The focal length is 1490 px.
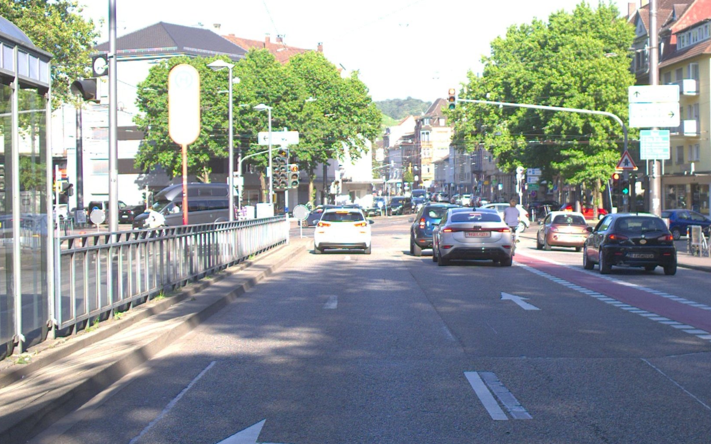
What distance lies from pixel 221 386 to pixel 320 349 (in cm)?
332

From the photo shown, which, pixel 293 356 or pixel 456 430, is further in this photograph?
pixel 293 356

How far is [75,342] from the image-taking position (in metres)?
14.1

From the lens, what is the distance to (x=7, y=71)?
1187 cm

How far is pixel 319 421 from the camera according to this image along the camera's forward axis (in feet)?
34.7

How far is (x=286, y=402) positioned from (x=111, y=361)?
2.39m

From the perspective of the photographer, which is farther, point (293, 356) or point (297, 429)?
point (293, 356)

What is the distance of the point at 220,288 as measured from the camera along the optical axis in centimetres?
2543

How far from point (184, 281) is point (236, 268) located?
881 centimetres

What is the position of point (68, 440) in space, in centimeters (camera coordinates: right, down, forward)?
(-187, 141, 973)

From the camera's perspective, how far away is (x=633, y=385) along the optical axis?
12845 mm

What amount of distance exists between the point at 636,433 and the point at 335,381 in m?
3.68

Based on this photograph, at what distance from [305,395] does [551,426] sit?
2479 mm

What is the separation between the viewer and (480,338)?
17.2m

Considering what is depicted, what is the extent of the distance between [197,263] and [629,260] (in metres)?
13.0

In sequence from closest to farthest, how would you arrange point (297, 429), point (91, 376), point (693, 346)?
point (297, 429), point (91, 376), point (693, 346)

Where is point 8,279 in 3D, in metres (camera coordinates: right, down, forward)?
(-2.79, 0.46, 12.01)

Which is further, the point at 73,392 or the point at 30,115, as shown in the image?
the point at 30,115

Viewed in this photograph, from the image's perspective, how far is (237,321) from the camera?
1999 centimetres

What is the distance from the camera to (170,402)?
11685 millimetres

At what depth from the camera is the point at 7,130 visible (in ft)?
39.4

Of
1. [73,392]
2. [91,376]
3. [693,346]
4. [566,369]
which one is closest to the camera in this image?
[73,392]

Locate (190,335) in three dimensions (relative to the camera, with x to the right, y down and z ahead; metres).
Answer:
(-1.92, 1.31, 17.26)
